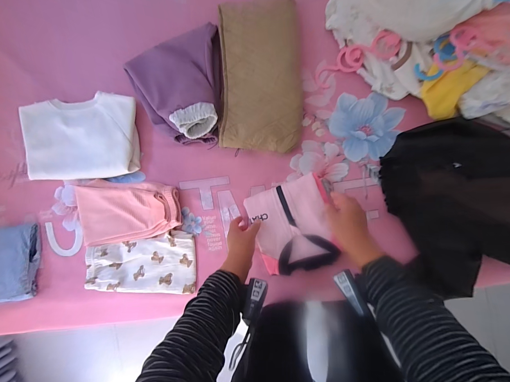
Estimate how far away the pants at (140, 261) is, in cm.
59.8
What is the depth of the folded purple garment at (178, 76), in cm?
54.8
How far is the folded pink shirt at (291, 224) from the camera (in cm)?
53.9
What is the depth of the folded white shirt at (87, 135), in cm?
59.9
